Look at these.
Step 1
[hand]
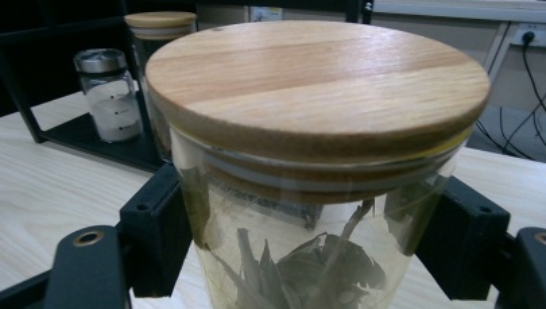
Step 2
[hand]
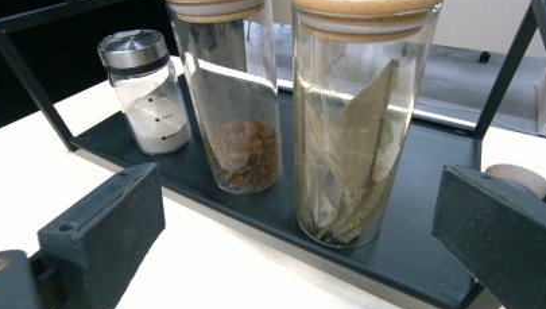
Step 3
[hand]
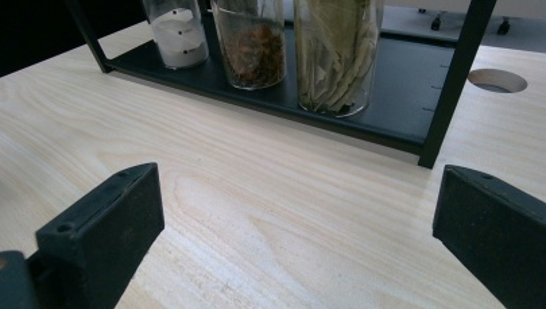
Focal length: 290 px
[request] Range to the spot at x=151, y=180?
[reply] 0.08 m
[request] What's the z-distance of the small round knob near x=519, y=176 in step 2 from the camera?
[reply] 0.26 m
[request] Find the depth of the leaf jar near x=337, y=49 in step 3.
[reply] 0.21 m
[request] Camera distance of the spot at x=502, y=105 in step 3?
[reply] 0.26 m
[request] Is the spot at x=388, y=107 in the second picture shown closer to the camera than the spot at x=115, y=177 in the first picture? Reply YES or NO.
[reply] YES
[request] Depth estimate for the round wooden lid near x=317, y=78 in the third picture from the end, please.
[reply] 0.06 m
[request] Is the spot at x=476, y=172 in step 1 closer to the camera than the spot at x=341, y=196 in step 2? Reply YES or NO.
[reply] NO
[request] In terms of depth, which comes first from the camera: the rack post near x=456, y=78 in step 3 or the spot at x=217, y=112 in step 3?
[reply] The rack post near x=456, y=78 in step 3
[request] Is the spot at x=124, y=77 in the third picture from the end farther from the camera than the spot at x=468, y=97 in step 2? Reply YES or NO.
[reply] NO
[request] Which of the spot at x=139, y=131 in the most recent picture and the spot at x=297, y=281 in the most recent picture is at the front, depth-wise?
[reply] The spot at x=297, y=281 in the most recent picture
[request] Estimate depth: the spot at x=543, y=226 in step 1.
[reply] 0.28 m
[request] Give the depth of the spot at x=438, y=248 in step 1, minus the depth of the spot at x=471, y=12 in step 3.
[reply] -0.06 m
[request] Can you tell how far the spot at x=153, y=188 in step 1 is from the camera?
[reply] 0.08 m
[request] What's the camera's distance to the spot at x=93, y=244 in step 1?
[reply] 0.06 m
